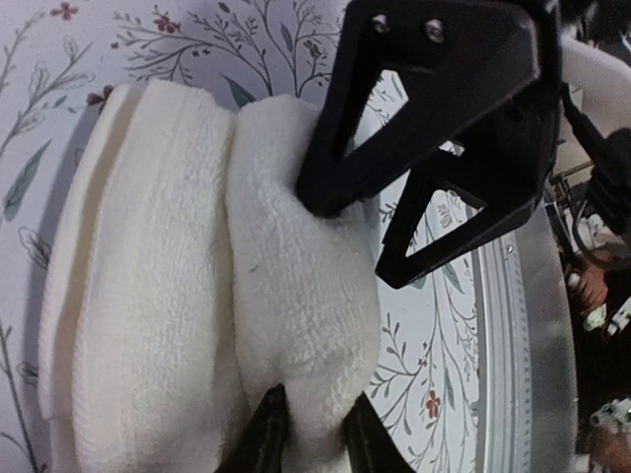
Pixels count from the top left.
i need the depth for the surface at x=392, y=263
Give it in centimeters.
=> 14.2cm
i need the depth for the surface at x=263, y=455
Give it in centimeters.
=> 6.1cm
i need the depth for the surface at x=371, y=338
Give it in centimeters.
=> 9.1cm
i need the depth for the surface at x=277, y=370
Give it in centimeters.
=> 8.9cm
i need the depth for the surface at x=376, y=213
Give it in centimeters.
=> 18.3cm
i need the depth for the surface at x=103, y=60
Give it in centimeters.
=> 10.3cm
